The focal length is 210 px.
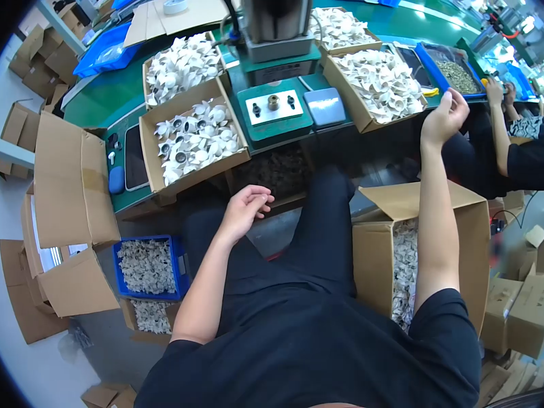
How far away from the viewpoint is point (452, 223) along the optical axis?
0.950 feet

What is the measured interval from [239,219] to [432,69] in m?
0.742

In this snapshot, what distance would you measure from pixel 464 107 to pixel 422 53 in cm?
39.8

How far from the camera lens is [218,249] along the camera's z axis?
0.393m

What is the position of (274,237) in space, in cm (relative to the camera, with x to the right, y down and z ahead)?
(1.1, 17.4, 109.9)

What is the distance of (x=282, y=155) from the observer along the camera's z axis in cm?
110.5

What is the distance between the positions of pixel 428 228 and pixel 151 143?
599mm

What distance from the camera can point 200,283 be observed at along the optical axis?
376 millimetres

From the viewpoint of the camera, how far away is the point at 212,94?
0.411 m

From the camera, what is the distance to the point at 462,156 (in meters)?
0.595

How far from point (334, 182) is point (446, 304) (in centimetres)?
47.8

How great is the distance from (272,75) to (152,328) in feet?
4.464

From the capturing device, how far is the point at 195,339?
0.324 meters

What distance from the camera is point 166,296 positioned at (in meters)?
0.993

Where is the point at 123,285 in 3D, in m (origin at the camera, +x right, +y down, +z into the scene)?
(-0.952, 0.509, 1.006)

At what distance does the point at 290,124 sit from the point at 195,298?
0.385 m

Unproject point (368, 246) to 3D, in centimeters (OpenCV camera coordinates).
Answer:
(23.5, 10.4, 46.6)

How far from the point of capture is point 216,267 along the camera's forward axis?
0.390 meters
